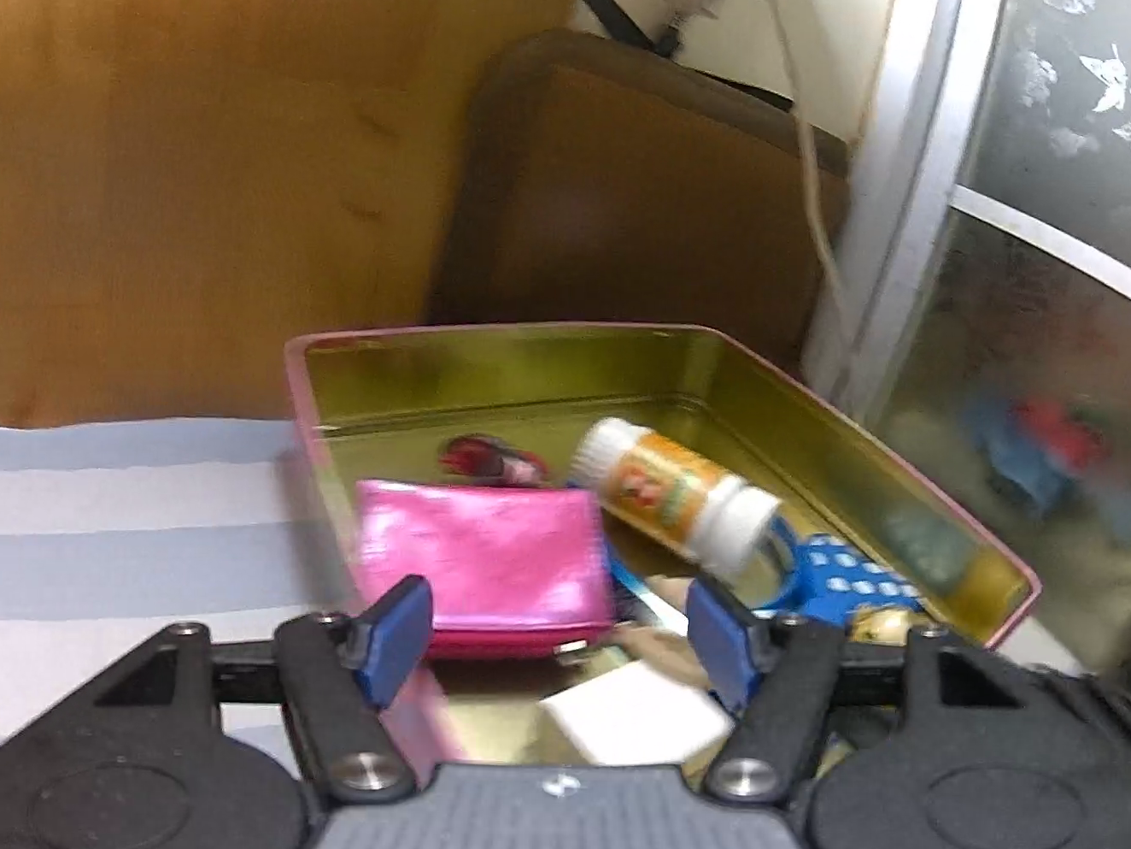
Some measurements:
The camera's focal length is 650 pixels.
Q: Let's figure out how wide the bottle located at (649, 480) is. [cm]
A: I'd say 4.7 centimetres.
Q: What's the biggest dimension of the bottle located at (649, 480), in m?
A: That's around 0.105 metres.
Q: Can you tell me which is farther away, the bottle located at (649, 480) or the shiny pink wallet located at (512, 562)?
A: Farther: the bottle
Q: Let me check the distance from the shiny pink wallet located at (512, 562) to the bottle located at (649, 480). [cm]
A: 9.8 centimetres
